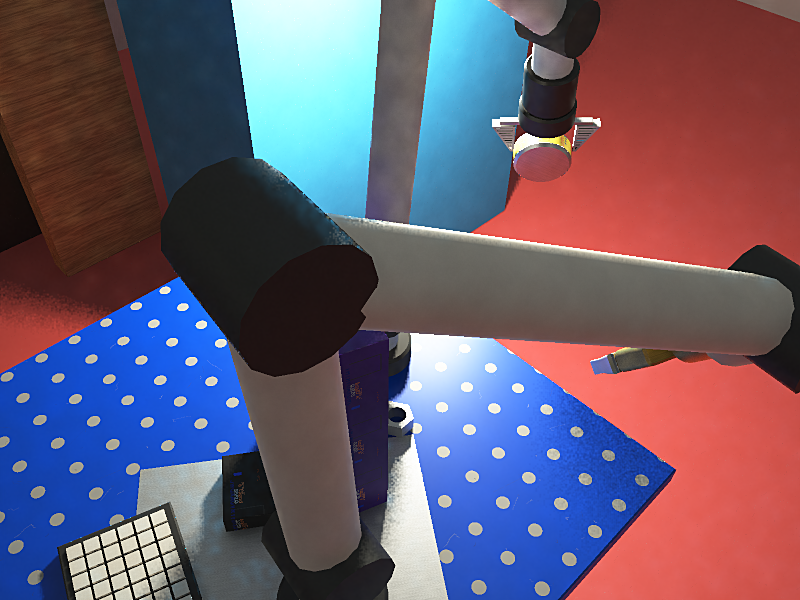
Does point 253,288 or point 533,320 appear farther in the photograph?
point 533,320

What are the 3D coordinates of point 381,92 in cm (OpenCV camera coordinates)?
(-1.9, -21.8, 78.7)

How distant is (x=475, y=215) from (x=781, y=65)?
1.737 metres

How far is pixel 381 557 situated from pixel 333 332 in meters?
0.331

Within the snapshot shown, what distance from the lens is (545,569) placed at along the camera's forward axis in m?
0.854

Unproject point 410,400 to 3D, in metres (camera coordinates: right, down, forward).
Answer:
(0.014, 0.137, 1.021)

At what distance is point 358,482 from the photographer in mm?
852

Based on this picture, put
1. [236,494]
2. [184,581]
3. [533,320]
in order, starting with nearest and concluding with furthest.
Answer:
[533,320] → [184,581] → [236,494]

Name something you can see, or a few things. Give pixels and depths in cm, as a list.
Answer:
- box (245, 492): 88.7 cm
- can (542, 157): 109.2 cm

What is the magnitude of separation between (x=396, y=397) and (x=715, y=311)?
53.2cm

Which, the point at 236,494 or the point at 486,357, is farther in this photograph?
the point at 486,357

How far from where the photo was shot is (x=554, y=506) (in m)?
0.910

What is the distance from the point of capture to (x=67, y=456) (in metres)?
0.950

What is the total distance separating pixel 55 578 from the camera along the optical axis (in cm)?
83.7

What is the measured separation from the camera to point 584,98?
2.880 metres

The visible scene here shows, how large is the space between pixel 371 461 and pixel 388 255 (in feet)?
1.455

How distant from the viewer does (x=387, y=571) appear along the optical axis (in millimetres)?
712

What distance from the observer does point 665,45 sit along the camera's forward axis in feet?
10.507
